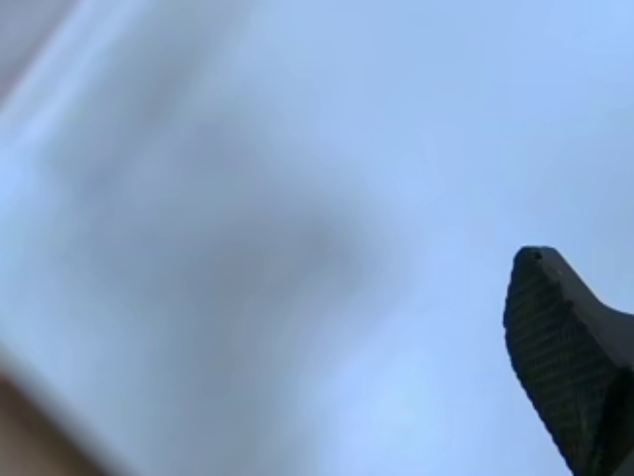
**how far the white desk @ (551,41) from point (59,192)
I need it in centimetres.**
23.5 centimetres

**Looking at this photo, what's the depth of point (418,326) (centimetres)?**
39.0 centimetres

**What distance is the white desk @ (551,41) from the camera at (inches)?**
16.1 inches

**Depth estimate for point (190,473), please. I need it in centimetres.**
37.1 centimetres

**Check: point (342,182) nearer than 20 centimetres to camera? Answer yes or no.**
No

